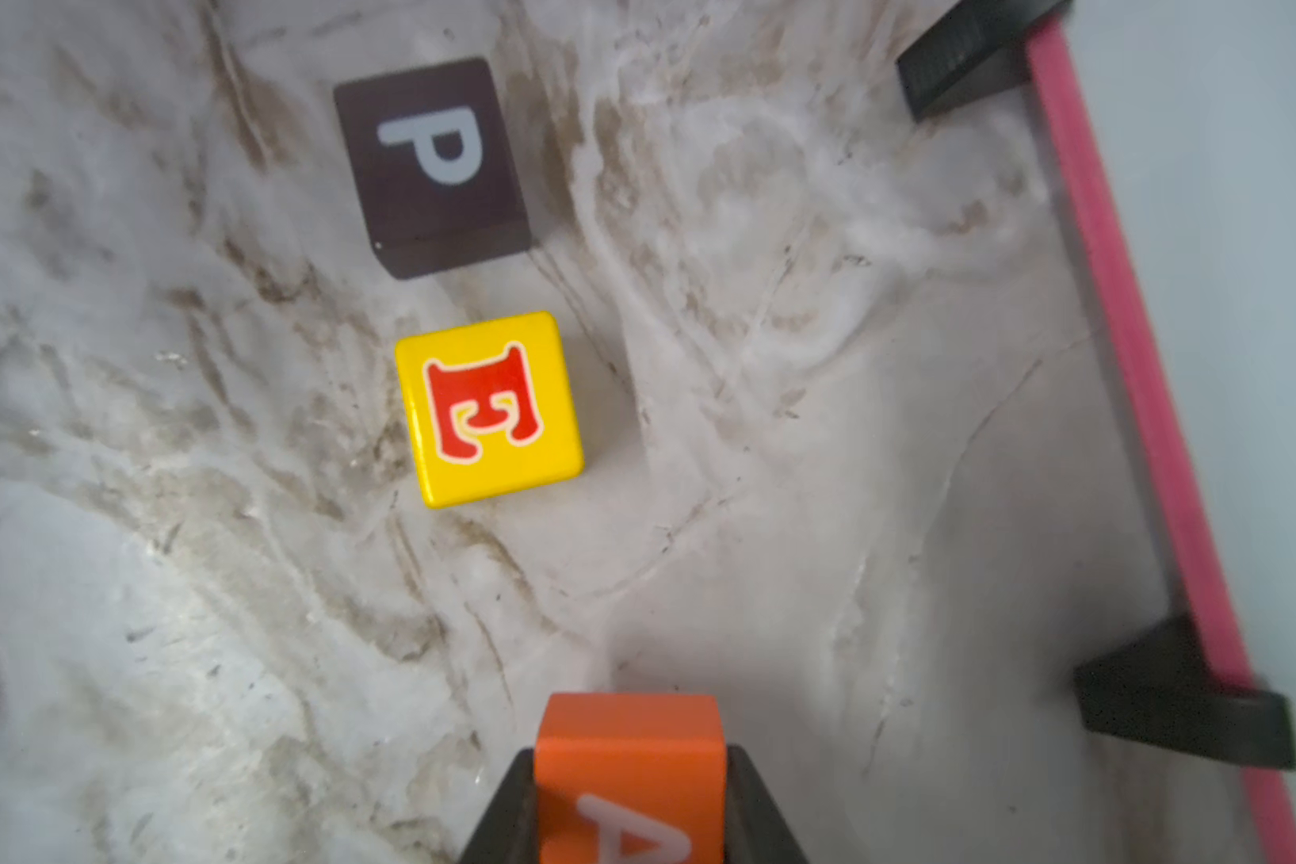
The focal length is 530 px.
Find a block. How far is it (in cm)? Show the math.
Position in the image: (422, 124)
Endpoints: (356, 186), (509, 148)
Size in pixels = sqrt((509 - 356)^2 + (186 - 148)^2) = 158 px
Actual size: about 2.9 cm
Depth = focal length * actual size / size in pixels = 530 * 2.9 / 158 = 9.7 cm
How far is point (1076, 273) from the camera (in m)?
0.131
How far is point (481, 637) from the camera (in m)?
0.111
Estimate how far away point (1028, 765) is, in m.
0.125
